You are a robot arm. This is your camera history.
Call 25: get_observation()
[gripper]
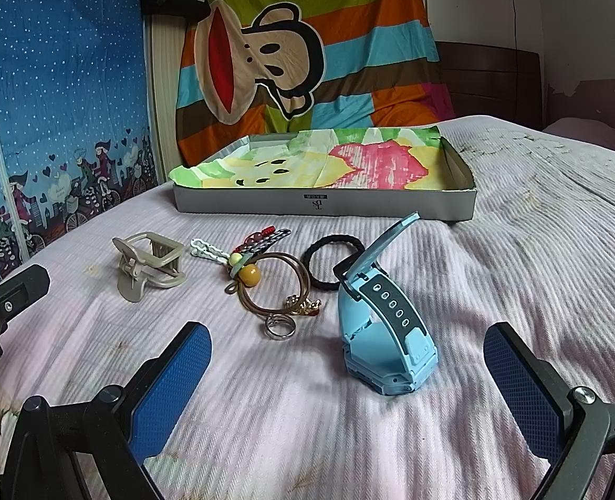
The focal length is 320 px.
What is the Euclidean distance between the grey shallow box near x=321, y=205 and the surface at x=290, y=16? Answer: Roughly 62.1 inches.
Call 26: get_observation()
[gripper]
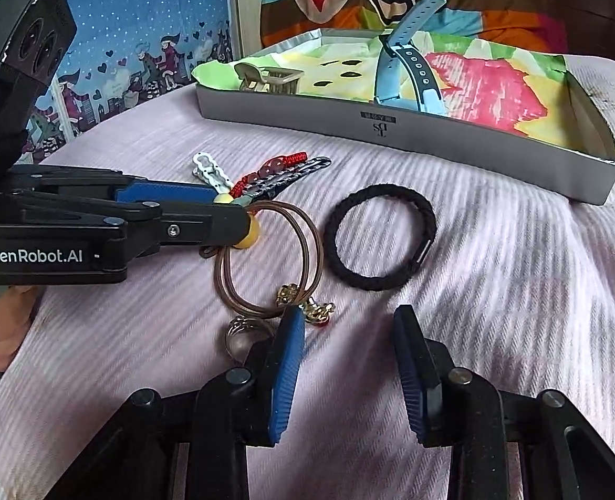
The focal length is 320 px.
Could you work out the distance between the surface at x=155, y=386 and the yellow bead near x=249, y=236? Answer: Straight line: 3.3 inches.
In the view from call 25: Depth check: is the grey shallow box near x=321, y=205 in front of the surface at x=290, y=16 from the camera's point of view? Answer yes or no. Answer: Yes
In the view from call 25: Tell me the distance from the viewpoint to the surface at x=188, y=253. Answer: 11.3 inches or so.
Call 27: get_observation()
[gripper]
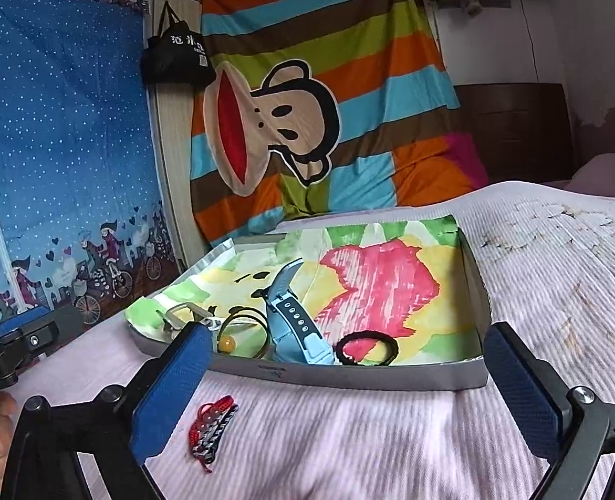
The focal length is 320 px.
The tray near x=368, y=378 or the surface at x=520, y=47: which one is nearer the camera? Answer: The closer one is the tray near x=368, y=378.
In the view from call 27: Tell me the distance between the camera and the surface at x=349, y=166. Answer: Depth: 53.3 inches.
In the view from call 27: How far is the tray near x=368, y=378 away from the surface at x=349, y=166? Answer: Around 48.6 inches, point to point.
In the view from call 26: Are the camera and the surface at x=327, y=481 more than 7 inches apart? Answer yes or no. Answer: No
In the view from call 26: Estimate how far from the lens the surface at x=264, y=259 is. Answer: 6.1 inches, roughly.
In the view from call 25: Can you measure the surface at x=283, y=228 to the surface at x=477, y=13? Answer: About 71.7 inches apart.
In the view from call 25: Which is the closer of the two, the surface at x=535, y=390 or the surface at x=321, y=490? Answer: The surface at x=535, y=390 is the nearer one.
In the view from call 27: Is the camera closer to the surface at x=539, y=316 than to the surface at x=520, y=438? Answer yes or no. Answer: No
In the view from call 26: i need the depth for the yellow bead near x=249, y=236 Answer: The depth is 6.2 inches.
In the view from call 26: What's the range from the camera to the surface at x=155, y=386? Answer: That's 4.3 inches.
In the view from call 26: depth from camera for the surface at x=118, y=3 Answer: I'd say 23.6 inches.
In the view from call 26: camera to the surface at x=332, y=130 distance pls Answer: Estimated at 8.4 inches.
